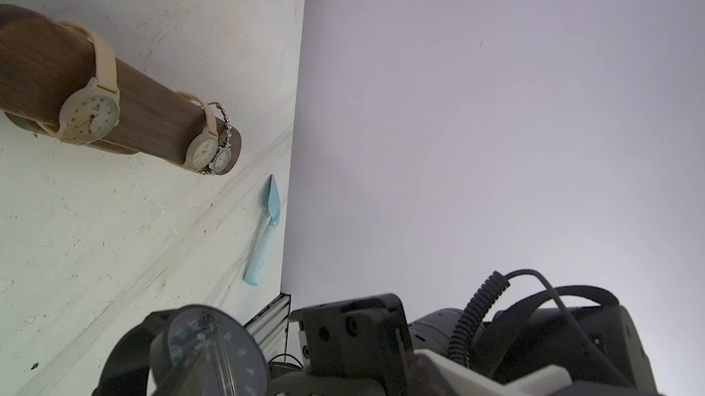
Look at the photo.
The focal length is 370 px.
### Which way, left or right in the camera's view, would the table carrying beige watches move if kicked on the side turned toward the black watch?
left

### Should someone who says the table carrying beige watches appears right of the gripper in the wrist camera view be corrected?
yes

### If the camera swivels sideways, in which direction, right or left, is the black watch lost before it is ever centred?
right

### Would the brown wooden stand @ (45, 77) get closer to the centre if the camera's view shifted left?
yes

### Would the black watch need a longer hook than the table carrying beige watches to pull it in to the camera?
no

